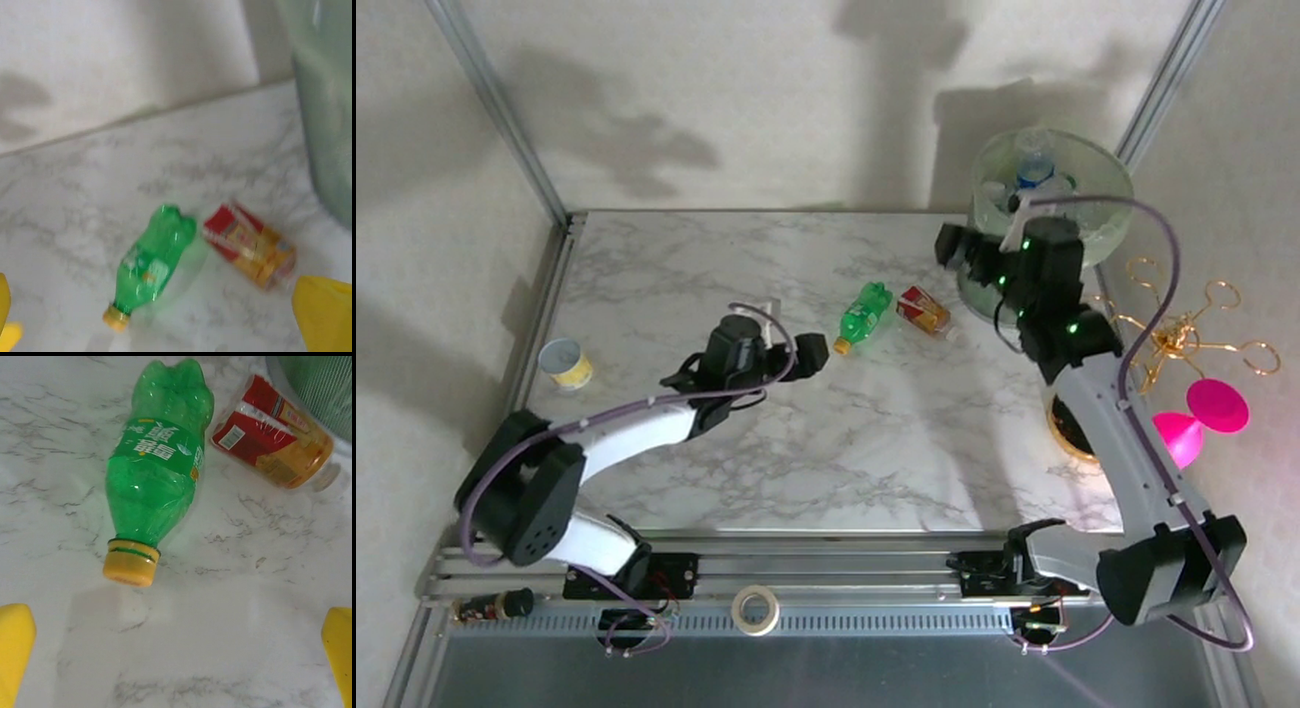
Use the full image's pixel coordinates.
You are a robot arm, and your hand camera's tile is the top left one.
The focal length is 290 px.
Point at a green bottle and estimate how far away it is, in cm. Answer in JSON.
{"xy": [153, 264], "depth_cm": 33.3}
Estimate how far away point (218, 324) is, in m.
0.318
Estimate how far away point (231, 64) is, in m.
0.473
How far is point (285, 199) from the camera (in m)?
0.365
